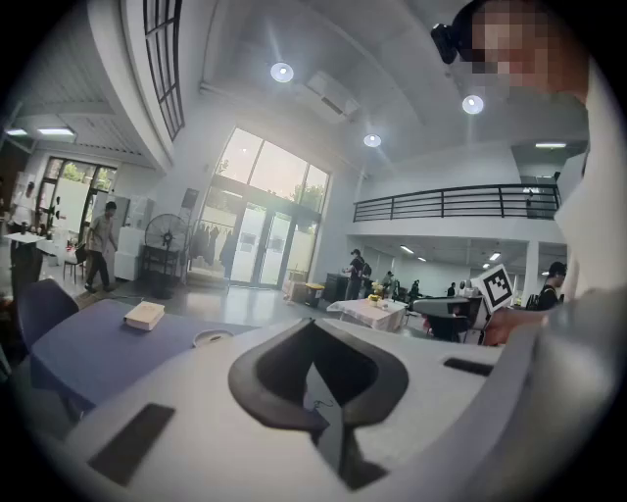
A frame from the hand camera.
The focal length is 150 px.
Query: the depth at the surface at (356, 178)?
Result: 597.0 centimeters
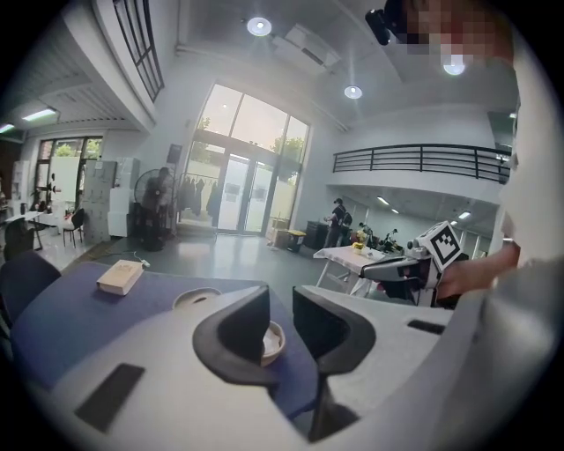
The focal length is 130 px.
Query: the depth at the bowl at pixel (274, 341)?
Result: 38.4 centimeters
